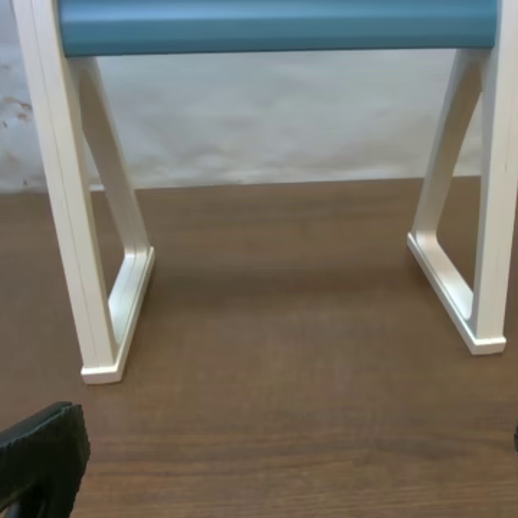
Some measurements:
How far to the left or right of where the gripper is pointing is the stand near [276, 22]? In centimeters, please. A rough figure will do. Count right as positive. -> -2
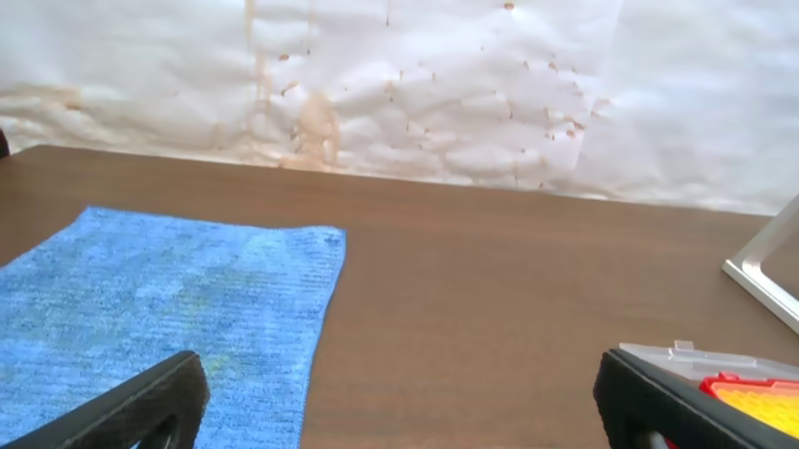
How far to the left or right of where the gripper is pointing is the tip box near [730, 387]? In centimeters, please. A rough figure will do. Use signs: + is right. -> 22
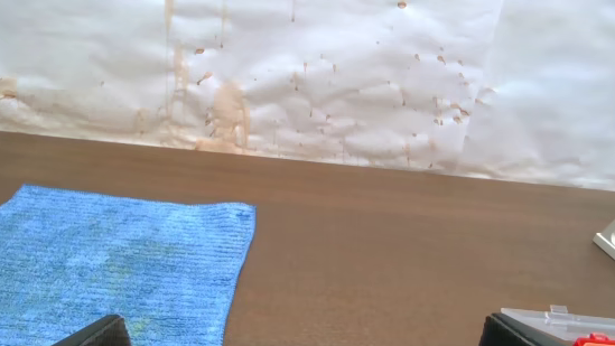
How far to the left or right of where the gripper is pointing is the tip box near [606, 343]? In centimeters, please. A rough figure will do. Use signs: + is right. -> 23
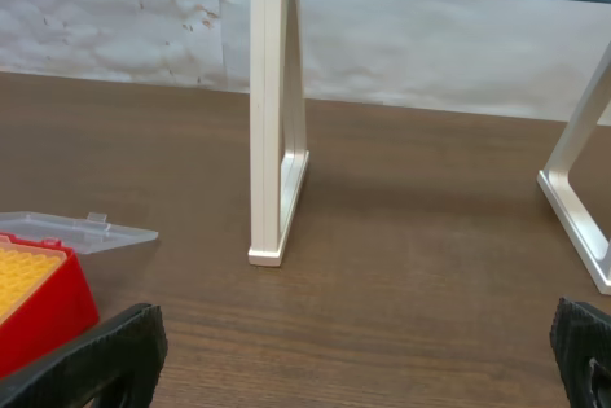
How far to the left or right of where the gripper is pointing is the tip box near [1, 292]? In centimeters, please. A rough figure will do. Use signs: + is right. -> -20
